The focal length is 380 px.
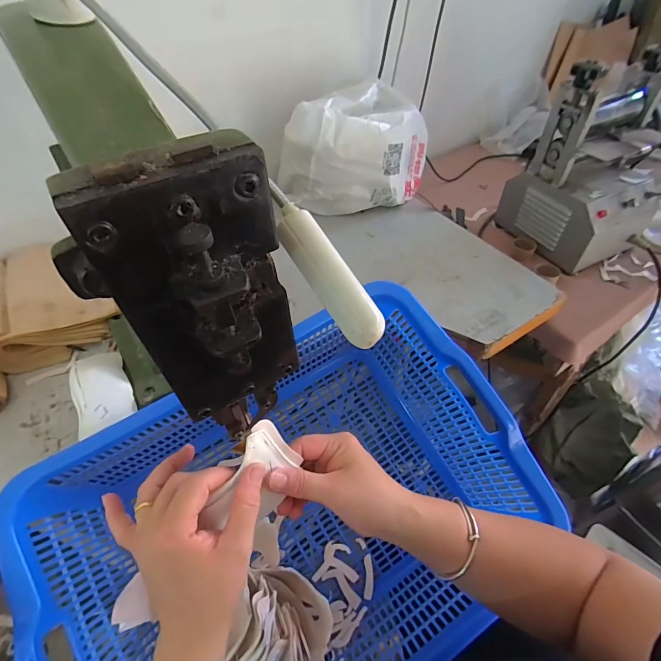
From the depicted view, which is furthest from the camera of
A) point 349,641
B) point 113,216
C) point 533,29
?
point 533,29

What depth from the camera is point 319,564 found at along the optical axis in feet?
1.725

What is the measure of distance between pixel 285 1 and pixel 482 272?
0.556m

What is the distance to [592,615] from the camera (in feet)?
0.938

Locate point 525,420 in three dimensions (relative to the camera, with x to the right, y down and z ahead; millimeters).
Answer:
(455, 210, 865)

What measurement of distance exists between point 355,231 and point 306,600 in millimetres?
592

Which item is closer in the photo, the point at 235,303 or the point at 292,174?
the point at 235,303

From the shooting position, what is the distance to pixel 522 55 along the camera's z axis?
1.074 meters

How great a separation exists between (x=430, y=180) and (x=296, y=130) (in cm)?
40.7

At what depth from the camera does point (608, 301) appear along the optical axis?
0.667m

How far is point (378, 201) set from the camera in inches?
28.51

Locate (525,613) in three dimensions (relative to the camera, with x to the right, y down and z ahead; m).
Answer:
(0.164, 0.237, 0.308)

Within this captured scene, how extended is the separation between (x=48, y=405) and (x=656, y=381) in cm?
145.4

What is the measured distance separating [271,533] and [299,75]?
791mm

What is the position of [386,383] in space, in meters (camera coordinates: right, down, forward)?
(0.093, 0.089, 0.624)

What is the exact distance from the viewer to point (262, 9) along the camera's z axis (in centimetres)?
63.5

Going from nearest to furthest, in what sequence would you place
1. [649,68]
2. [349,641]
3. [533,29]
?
[349,641]
[649,68]
[533,29]

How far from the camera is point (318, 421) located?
0.596m

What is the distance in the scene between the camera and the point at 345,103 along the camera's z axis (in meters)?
0.633

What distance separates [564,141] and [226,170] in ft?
2.194

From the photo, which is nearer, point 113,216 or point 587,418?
point 113,216

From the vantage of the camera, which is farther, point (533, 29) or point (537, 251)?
point (533, 29)

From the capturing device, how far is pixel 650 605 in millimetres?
275
